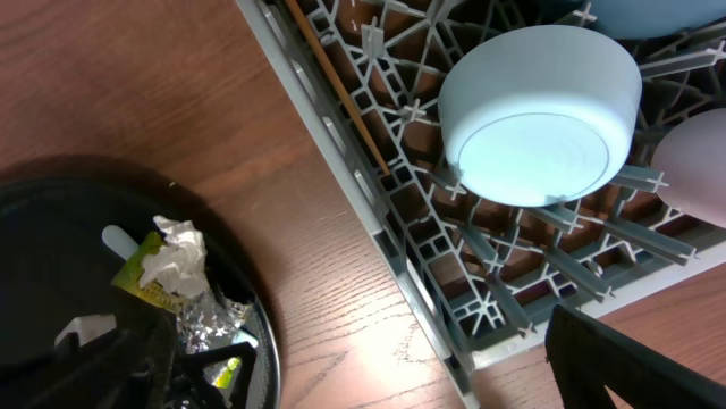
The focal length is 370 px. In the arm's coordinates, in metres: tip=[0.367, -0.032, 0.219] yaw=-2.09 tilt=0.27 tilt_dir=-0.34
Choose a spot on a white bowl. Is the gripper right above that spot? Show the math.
White bowl: at (540, 92)
Where the gripper would land: (370, 226)
Offset right in the picture ~ 0.084 m
Offset up in the picture ~ 0.076 m
Picture right, in the arm's axes = (cos(yaw), sin(yaw)) = (cos(-2.09), sin(-2.09)) = (-0.496, -0.868)
Picture up, in the arm's axes = (-sin(yaw), cos(yaw)) = (0.868, -0.496)
Move = offset right * picture right + offset up * picture up = 0.084 * (-0.496, -0.868) + 0.076 * (0.868, -0.496) = (0.024, -0.111) m
Goal = tip + move = (0.367, -0.032) + (0.024, -0.111) = (0.391, -0.143) m
Distance to move = sqrt(0.024**2 + (-0.111)**2) = 0.114 m
Lined up (within 0.02 m)? 0.114 >= 0.02, so no
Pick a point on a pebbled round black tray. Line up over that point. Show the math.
Pebbled round black tray: at (59, 265)
Where the gripper would land: (370, 226)
Offset right in the picture ~ -0.298 m
Offset up in the picture ~ -0.067 m
Picture right, in the arm's axes = (cos(yaw), sin(yaw)) = (cos(-2.09), sin(-2.09)) = (-0.496, -0.868)
Picture up, in the arm's axes = (-sin(yaw), cos(yaw)) = (0.868, -0.496)
Move = offset right * picture right + offset up * picture up = -0.298 * (-0.496, -0.868) + (-0.067) * (0.868, -0.496) = (0.090, 0.292) m
Goal = tip + move = (0.367, -0.032) + (0.090, 0.292) = (0.457, 0.260) m
Distance to move = sqrt(0.090**2 + 0.292**2) = 0.306 m
Lined up to begin with (within 0.02 m)? 0.306 >= 0.02, so no
